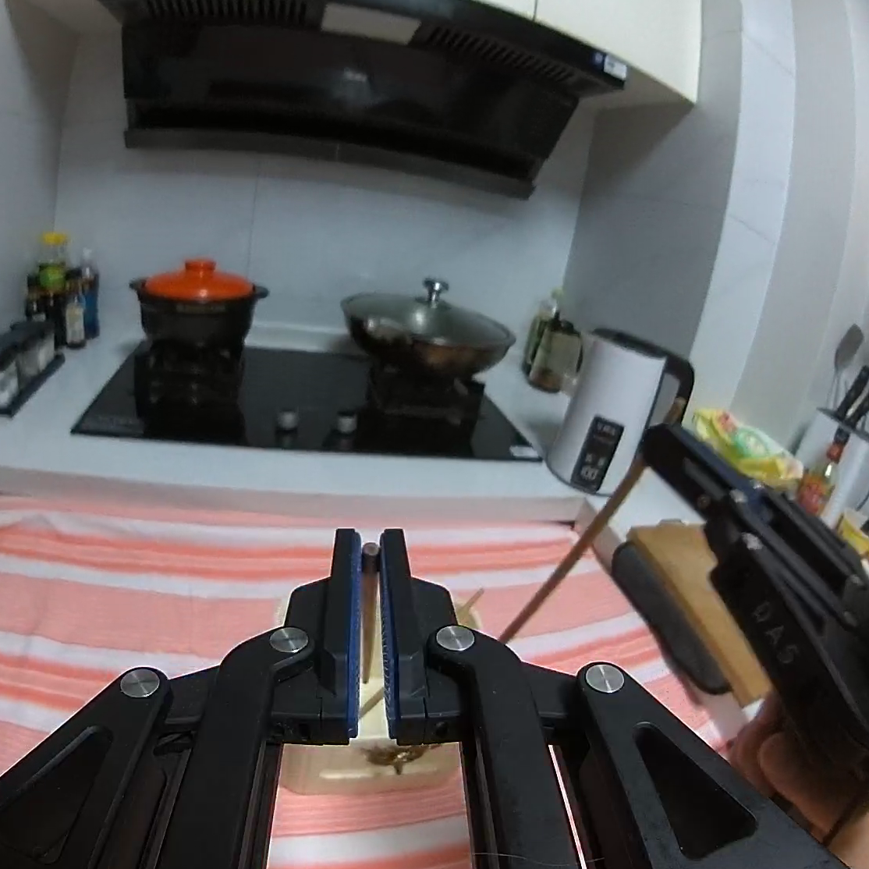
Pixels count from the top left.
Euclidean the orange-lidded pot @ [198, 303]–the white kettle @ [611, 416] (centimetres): 65.7
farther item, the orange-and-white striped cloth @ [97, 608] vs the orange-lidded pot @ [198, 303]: orange-lidded pot
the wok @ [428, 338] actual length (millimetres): 310
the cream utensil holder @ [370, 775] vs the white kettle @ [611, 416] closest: cream utensil holder
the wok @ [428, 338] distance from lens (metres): 0.736
